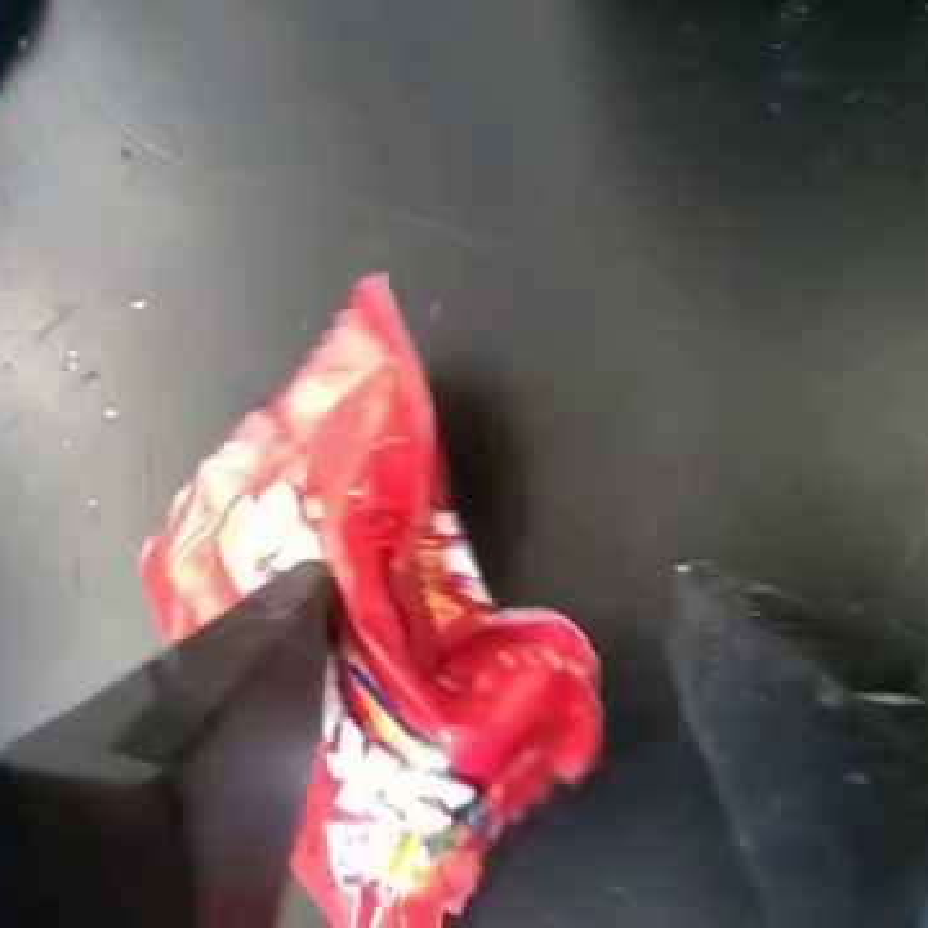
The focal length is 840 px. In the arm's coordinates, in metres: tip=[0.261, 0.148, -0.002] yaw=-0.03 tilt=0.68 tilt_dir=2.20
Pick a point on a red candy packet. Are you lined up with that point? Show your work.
Red candy packet: pixel (377, 619)
Going straight down, the gripper lands at: (506, 600)
Error right in the image ≈ -0.009 m
Error up in the image ≈ -0.002 m
Image right, in the arm's axes = (cos(yaw), sin(yaw)) = (cos(-0.03), sin(-0.03)) = (1.000, -0.030)
Image up, in the arm's axes = (-sin(yaw), cos(yaw)) = (0.030, 1.000)
Move = error right × image right + error up × image up = -0.009 × (1.000, -0.030) + (-0.002) × (0.030, 1.000) = (-0.009, -0.002) m
Target = tip + move = (0.261, 0.148) + (-0.009, -0.002) = (0.252, 0.146) m
Distance to move = √((-0.009)² + (-0.002)²) = 0.009 m
Lined up (within 0.02 m)? 0.009 < 0.02, so yes
